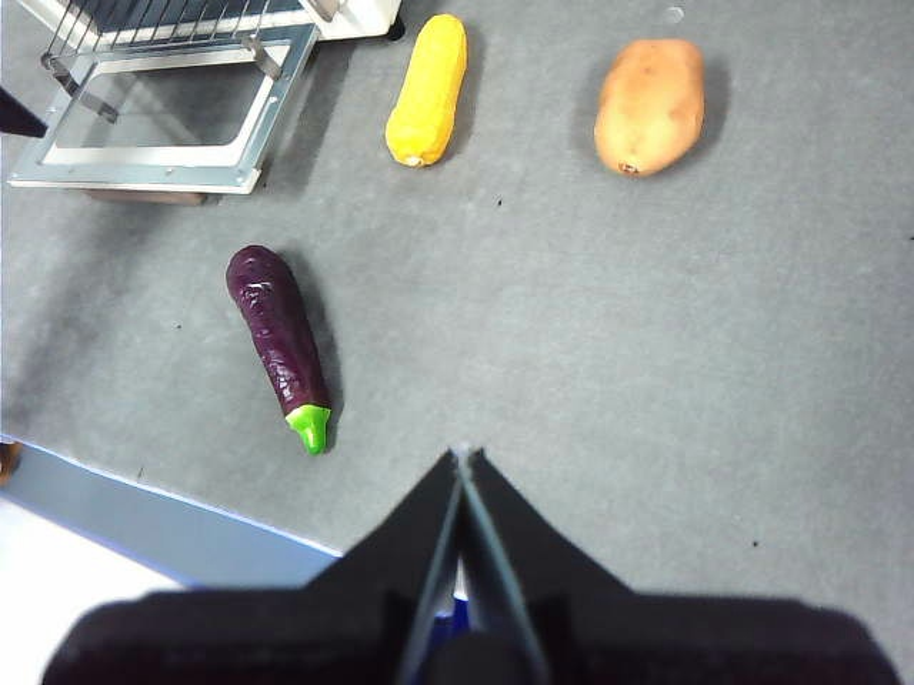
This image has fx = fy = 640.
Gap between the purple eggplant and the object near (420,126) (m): 0.11
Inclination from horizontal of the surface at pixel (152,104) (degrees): 1
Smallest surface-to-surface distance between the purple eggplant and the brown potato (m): 0.23
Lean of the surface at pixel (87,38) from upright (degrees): 6
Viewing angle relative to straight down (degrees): 29
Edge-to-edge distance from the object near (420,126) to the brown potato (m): 0.12
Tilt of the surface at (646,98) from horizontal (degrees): 9
